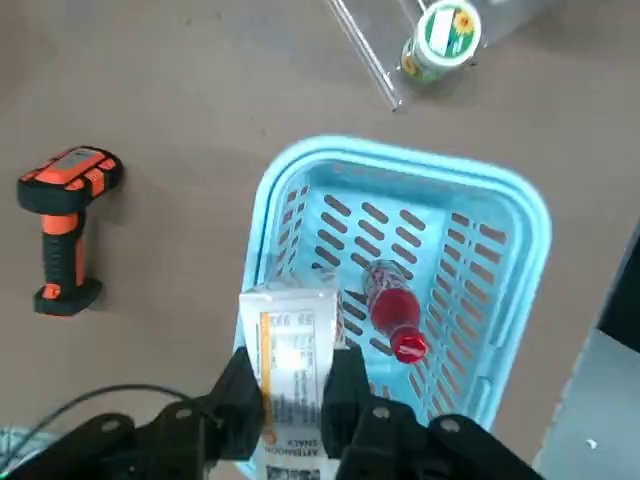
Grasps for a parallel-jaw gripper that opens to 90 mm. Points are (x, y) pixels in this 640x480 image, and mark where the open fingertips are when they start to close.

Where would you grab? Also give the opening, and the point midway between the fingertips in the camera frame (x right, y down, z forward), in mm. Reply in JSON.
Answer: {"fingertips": [[373, 333], [427, 314]], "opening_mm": 51, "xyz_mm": [70, 72, 349]}

